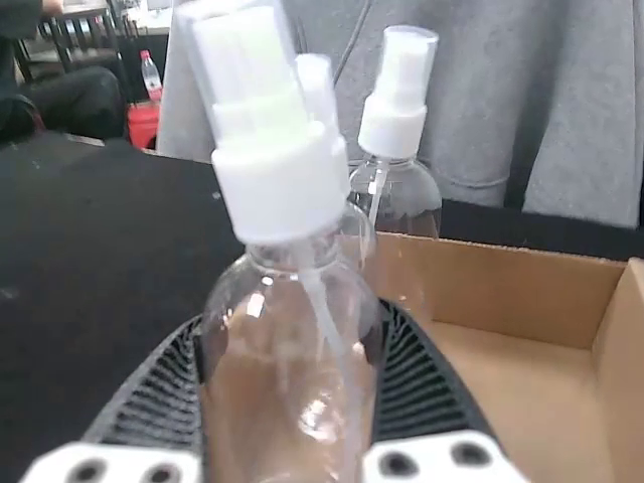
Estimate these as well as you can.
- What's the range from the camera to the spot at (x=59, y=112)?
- 169.9 centimeters
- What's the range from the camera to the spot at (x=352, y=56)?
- 54.6 centimeters
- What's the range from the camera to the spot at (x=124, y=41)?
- 209.5 centimeters
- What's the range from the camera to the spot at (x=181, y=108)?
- 58.8 centimeters
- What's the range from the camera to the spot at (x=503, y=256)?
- 21.7 centimeters
